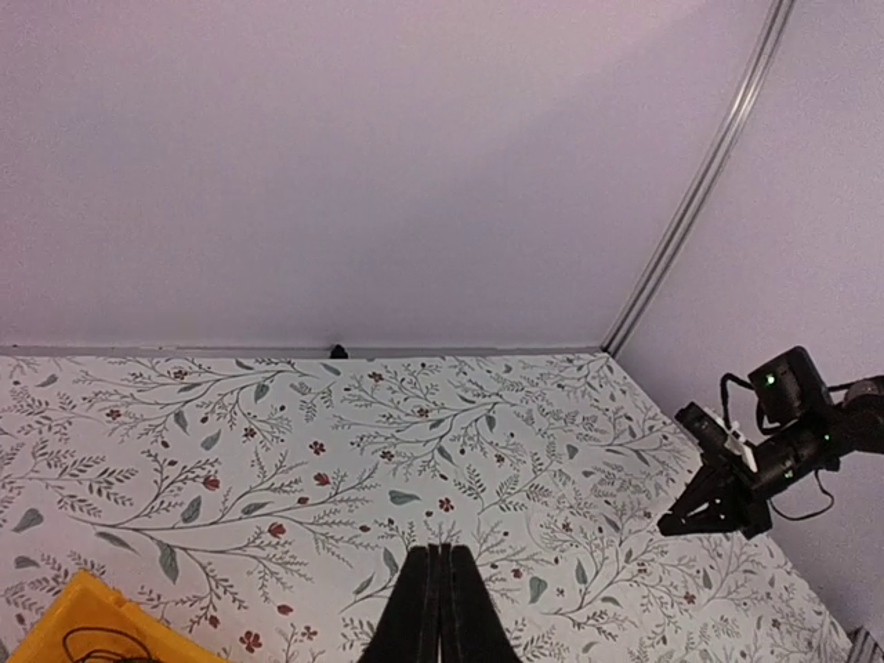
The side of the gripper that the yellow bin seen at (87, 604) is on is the left.
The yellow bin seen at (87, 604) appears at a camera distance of 0.19 metres.
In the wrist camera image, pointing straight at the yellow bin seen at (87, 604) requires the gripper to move down.
